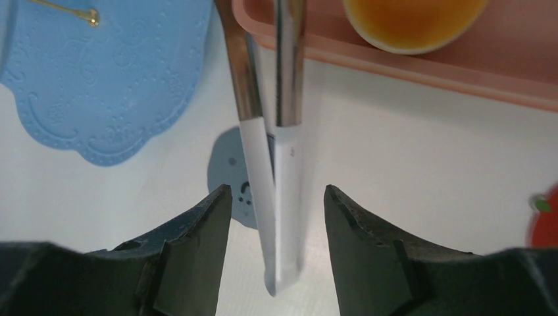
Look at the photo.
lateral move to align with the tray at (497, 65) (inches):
right by 4.8
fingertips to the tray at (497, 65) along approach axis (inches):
2.2
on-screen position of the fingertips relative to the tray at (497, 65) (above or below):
below
